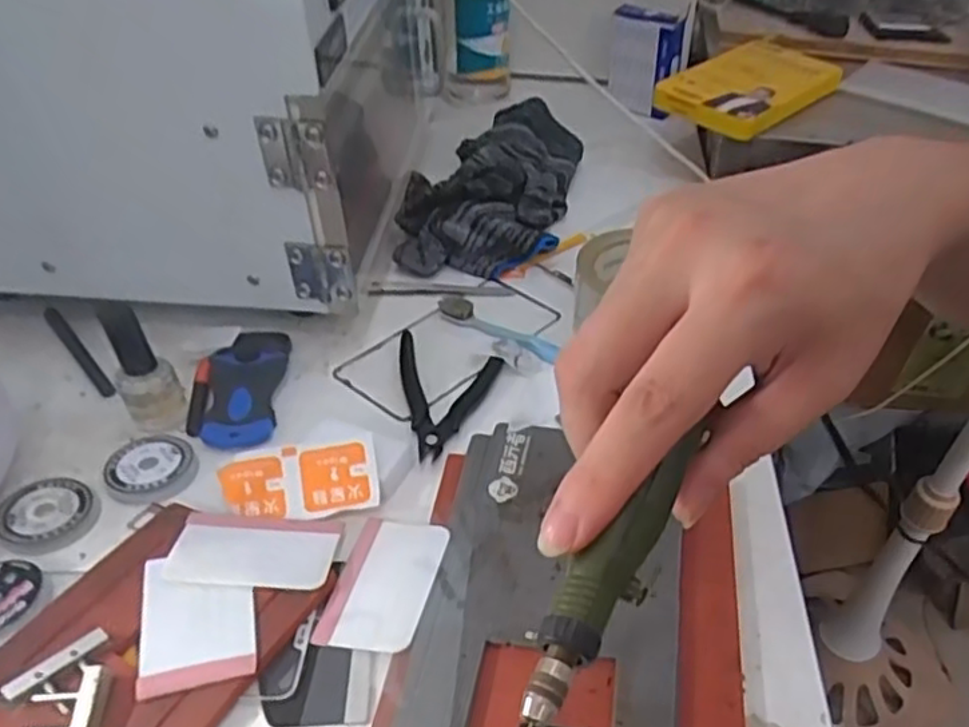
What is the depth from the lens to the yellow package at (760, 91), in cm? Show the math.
Edges: (654, 104), (843, 72)
Physical size parallel to the image plane ≈ 18.7 cm
Size in pixels = √((843 − 654)² + (104 − 72)²) = 192 px
Focal length ≈ 780 px
Depth = focal length × physical size / size in pixels = 780 × 18.7 / 192 = 76.0 cm
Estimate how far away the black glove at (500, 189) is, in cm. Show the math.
Edges: (399, 269), (579, 139)
Physical size parallel to the image plane ≈ 18.9 cm
Size in pixels = √((579 − 399)² + (269 − 139)²) = 222 px
Depth = focal length × physical size / size in pixels = 780 × 18.9 / 222 = 66.4 cm
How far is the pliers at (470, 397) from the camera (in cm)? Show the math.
Edges: (406, 328), (422, 463)
Physical size parallel to the image plane ≈ 8.7 cm
Size in pixels = √((422 − 406)² + (463 − 328)²) = 136 px
Depth = focal length × physical size / size in pixels = 780 × 8.7 / 136 = 49.9 cm
